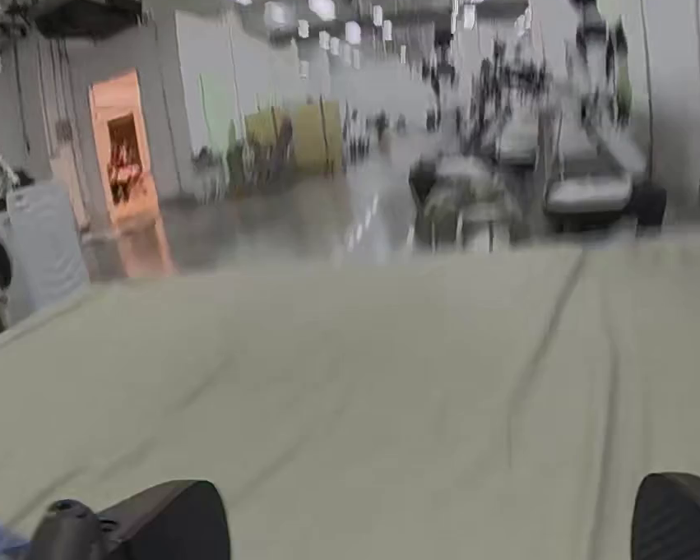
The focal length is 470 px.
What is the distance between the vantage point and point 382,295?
0.915 m

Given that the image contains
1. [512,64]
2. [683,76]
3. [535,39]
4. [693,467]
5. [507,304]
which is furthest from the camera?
[535,39]

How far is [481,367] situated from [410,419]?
13.8 cm

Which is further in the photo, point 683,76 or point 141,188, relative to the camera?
point 141,188

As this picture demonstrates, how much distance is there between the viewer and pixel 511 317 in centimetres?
72.2

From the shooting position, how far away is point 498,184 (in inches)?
64.95

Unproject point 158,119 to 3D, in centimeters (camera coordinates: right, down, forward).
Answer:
(-320.4, -257.8, 707.8)

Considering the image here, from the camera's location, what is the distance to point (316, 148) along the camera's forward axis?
7677 mm

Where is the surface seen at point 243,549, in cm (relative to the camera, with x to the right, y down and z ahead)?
(-10.1, 23.4, 36.5)

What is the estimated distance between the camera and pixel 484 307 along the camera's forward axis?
0.778 meters

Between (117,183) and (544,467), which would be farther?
(117,183)

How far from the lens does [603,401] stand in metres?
0.463

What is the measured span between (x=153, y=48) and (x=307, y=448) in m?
8.030

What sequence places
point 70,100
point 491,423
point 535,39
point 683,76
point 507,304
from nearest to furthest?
point 491,423, point 507,304, point 683,76, point 535,39, point 70,100

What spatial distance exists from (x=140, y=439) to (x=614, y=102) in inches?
106.01

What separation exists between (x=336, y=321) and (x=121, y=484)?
1.520 ft

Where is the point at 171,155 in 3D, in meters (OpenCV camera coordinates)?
(-2.968, -1.999, 7.245)

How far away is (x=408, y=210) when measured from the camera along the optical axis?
14.354 ft

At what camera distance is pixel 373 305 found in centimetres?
87.2

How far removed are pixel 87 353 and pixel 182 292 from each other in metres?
0.340

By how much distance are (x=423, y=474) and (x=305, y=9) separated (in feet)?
28.441

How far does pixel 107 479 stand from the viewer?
47.5 cm

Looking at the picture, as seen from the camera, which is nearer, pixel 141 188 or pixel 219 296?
pixel 219 296
